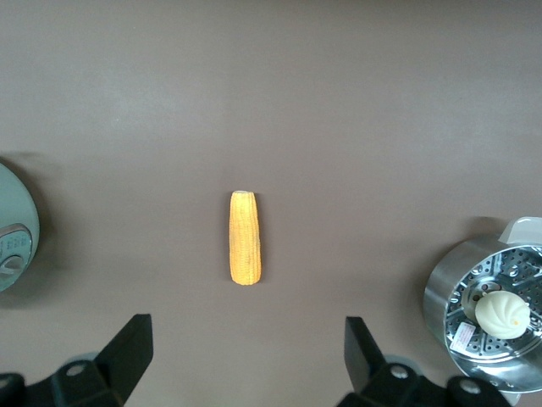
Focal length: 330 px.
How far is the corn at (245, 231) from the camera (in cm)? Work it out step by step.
Actual size ≈ 15.0 cm
Edge pixels: (245, 192), (245, 284)
Apparent size = 284 - 192 = 92 px
Depth = focal length * actual size / apparent size = 330 * 15.0 / 92 = 53.8 cm
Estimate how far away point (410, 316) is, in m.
0.575
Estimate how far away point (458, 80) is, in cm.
51.9
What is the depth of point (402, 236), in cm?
55.6
